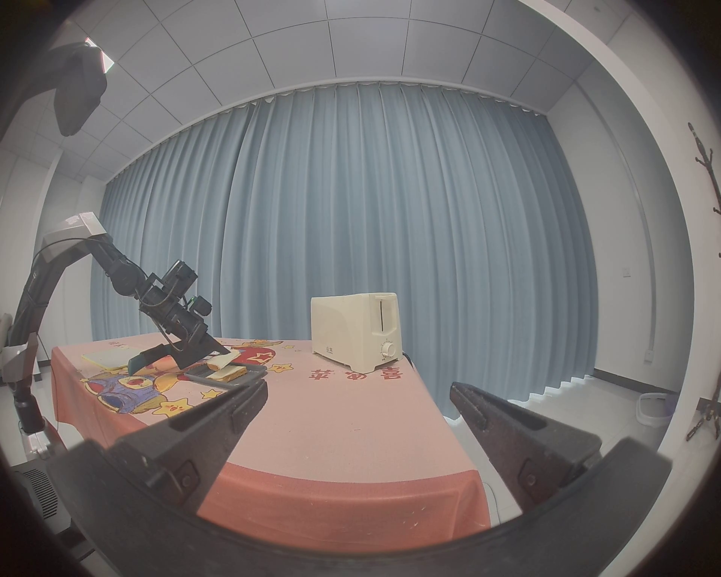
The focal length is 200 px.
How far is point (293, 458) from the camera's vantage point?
0.148 metres

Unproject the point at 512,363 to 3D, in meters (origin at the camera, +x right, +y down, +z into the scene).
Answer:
(1.086, 0.538, 1.136)

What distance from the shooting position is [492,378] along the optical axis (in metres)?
1.145

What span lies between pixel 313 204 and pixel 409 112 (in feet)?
3.704

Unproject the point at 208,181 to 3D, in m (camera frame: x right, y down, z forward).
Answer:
(-1.279, -0.902, 1.258)

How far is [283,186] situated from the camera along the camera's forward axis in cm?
125.6

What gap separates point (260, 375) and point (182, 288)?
0.757ft

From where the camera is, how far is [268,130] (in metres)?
1.276

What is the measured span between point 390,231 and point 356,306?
0.944 m

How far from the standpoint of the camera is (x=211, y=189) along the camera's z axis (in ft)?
4.157

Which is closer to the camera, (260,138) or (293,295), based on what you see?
(293,295)

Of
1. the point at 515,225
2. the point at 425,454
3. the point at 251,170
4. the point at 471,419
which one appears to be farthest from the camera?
the point at 251,170

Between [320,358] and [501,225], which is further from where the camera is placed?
[501,225]

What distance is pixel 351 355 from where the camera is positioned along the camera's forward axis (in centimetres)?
39.0

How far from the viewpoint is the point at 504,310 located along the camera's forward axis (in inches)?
45.61

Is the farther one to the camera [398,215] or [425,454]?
[398,215]

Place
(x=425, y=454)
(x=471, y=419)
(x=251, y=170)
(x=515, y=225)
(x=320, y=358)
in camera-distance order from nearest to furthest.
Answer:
1. (x=471, y=419)
2. (x=425, y=454)
3. (x=320, y=358)
4. (x=515, y=225)
5. (x=251, y=170)

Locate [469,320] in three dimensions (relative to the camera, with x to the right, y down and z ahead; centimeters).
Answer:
(71.4, 20.7, 117.1)

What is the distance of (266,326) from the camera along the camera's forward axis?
4.093 feet

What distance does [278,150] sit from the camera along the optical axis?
4.209 ft

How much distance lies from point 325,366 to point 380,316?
0.561 feet

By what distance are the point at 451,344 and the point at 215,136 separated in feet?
8.981

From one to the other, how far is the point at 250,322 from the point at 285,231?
65.5 cm
